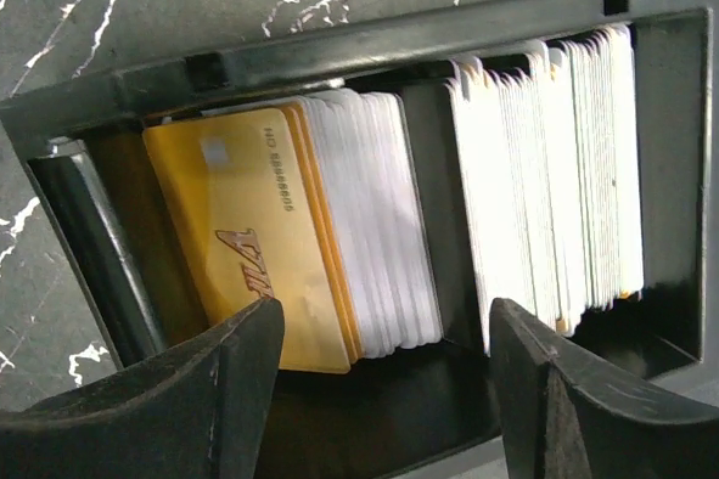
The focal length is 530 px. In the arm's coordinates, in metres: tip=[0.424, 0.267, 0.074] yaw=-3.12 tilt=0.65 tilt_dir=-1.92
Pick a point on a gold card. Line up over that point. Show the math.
Gold card: pixel (232, 176)
Where the gripper would land: (370, 287)
Gap right in the picture ≈ -0.038 m
Gap up in the picture ≈ 0.036 m
Picture right, in the arm's axes = (cos(yaw), sin(yaw)) = (cos(-3.12), sin(-3.12)) = (-1.000, -0.022)
Picture up, in the arm's axes = (-sin(yaw), cos(yaw)) = (0.022, -1.000)
Move = gap right × picture right + gap up × picture up = -0.038 × (-1.000, -0.022) + 0.036 × (0.022, -1.000) = (0.039, -0.035) m
New position = tip + move = (0.424, 0.267) + (0.039, -0.035) = (0.463, 0.232) m
Length of the move = √(0.039² + (-0.035)²) = 0.052 m
Lined up already (within 0.02 m)? 0.052 ≥ 0.02, so no
